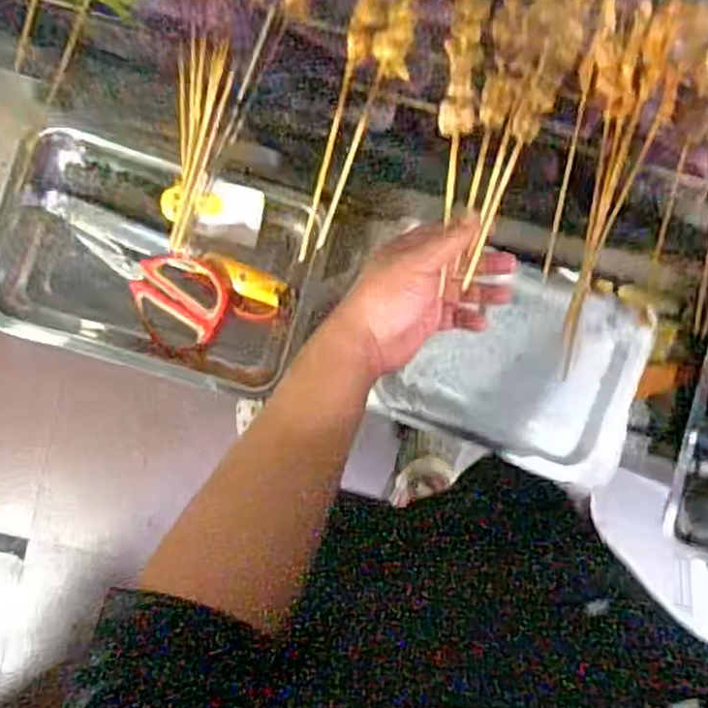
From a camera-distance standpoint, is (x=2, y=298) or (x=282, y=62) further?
(x=2, y=298)

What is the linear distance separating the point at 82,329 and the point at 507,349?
45.3 cm

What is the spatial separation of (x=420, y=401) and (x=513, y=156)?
10.69 inches

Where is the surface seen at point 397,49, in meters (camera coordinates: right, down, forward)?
(0.032, -0.224, 0.551)

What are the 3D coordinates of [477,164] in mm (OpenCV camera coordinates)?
(95, -145, 569)

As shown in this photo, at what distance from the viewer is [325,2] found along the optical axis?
1.801 ft

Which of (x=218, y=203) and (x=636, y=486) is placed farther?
(x=636, y=486)

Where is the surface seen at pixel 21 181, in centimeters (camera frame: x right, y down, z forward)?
(-32.7, -16.9, 70.9)

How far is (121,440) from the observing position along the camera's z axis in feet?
5.363

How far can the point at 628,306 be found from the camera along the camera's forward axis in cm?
77.2

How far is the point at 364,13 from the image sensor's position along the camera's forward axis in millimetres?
549

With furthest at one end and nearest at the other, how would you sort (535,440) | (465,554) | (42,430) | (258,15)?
(42,430) > (535,440) > (465,554) > (258,15)

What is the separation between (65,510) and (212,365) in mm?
996

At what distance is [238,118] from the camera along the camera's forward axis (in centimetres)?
55.9

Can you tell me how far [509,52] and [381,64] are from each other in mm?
97

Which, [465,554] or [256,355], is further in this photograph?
[256,355]

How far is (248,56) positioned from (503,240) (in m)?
0.320

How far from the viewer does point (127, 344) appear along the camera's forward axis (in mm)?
798

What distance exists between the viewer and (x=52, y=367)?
1540 millimetres

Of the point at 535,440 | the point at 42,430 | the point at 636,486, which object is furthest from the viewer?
the point at 42,430

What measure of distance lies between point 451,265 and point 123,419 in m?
1.243

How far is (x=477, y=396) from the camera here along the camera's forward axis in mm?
754

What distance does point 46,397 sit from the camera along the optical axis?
154.3cm
